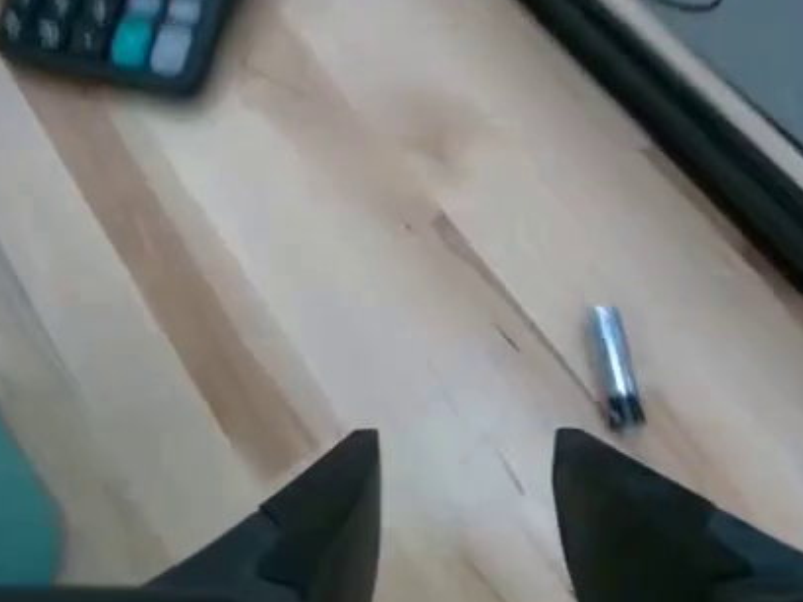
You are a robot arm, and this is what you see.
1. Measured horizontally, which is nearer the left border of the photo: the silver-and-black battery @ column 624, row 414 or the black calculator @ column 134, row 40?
The black calculator.
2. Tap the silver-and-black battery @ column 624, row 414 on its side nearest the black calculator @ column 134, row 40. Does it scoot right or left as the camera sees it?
Right.
